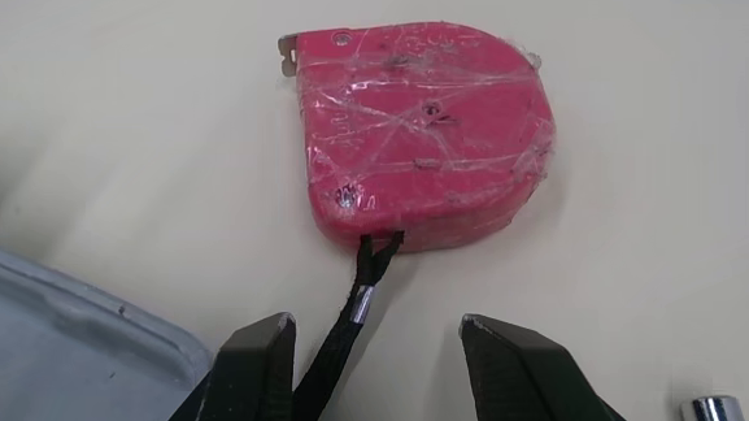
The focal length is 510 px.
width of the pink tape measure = 5.6 centimeters
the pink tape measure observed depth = 11.3 centimeters
